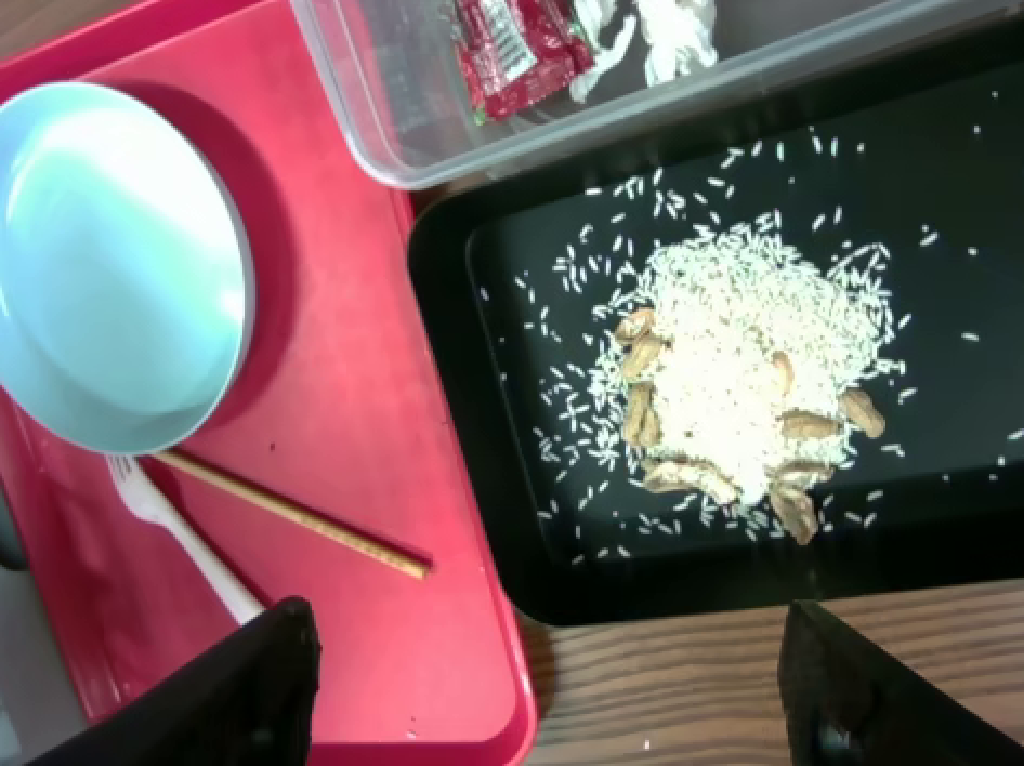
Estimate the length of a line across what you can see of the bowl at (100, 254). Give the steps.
Real size ~ 18.2 cm
Edge pixels: (15, 96), (185, 435)
Size in pixels = sqrt((185 - 15)**2 + (435 - 96)**2) = 379 px
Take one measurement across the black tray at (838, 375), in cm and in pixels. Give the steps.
Real size ~ 19.6 cm
Edge pixels: (807, 85), (862, 590)
Size in pixels = sqrt((862 - 807)**2 + (590 - 85)**2) = 508 px
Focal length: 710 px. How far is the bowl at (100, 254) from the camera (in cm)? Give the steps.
Distance from the camera = focal length * real size / size in pixels = 710 * 18.2 / 379 = 34.1 cm
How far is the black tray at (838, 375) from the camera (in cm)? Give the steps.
Distance from the camera = focal length * real size / size in pixels = 710 * 19.6 / 508 = 27.4 cm
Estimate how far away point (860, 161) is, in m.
0.266
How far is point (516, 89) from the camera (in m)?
0.282
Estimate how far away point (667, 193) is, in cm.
28.7
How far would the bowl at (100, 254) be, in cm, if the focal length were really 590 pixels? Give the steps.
Distance from the camera = focal length * real size / size in pixels = 590 * 18.2 / 379 = 28.3 cm
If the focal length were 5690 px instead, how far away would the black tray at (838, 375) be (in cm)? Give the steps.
Distance from the camera = focal length * real size / size in pixels = 5690 * 19.6 / 508 = 219.5 cm
